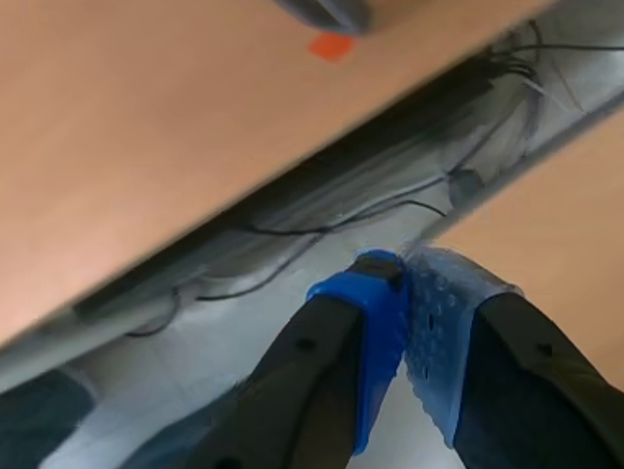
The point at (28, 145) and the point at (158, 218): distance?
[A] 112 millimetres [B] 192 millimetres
[A]
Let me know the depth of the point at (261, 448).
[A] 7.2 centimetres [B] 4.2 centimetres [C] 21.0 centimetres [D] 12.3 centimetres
[A]
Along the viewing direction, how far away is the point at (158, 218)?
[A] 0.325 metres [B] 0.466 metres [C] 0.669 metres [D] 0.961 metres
[B]
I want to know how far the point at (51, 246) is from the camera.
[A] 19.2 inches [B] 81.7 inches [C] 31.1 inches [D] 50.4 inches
[A]
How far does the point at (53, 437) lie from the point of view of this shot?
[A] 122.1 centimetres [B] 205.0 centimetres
[A]
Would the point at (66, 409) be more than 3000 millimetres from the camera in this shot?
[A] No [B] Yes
[A]
